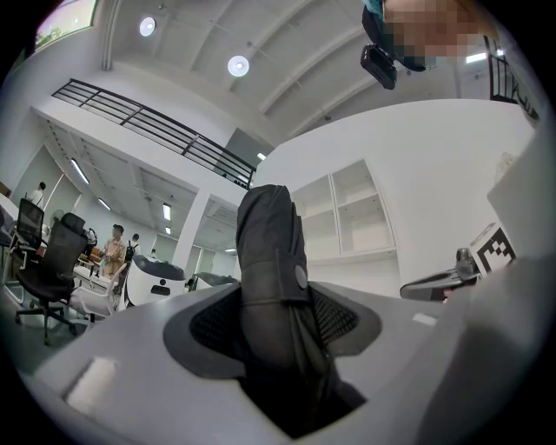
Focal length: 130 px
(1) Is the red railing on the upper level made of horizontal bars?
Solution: The railing does have horizontal bars, but it is black rather than red.
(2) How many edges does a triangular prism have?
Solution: Nine edges
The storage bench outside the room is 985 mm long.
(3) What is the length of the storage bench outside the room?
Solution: The storage bench is 985 mm long.
(4) Range to the point at <260, 170> (m)?
Solution: 3.11
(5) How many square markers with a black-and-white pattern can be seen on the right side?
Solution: There is one square patterned marker on the right side.
(6) What's the depth to the umbrella at <271, 262> (m)?
Solution: 0.10
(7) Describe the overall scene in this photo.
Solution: A fisheye view shows a folded umbrella close to the camera, between the dark pads of a gripper, over a pale surface. Behind it is a large, bright indoor space with a high ceiling, an upper level and empty open shelves. Office chairs and a few people are visible in the background on the left.
